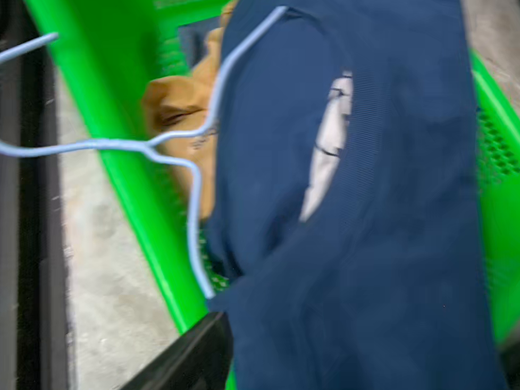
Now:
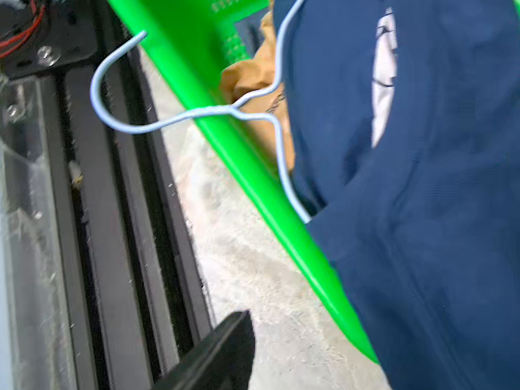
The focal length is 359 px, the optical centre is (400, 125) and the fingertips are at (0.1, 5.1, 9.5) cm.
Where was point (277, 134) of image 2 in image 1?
[195, 182]
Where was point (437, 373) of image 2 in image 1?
out of view
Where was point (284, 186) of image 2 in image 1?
[189, 242]
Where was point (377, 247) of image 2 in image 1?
[285, 339]
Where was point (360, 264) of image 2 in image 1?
[262, 357]
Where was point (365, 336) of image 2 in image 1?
out of view
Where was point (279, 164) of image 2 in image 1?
[190, 215]
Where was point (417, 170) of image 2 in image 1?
[345, 256]
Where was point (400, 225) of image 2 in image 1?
[315, 316]
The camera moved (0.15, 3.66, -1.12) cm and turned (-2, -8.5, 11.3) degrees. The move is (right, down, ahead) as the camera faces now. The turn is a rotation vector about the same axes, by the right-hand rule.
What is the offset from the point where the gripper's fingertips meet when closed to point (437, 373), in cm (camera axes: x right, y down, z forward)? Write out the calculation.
In image 1: out of view, so can't triangulate
Depth: about 19.0 cm
Right of the camera: about 2.0 cm
Down from the camera: about 12.3 cm
From the fingertips = (right, down, depth) - fingertips = (2.0, 12.3, 19.0) - (0.1, 5.1, 9.5) = (1.9, 7.2, 9.5) cm
Between the fingers? no
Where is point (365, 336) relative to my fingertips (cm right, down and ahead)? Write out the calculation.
In image 1: out of view, so can't triangulate
Depth: about 20.4 cm
Right of the camera: about -2.0 cm
Down from the camera: about 11.2 cm
From the fingertips = (right, down, depth) - fingertips = (-2.0, 11.2, 20.4) - (0.1, 5.1, 9.5) = (-2.1, 6.1, 10.9) cm
Between the fingers? no
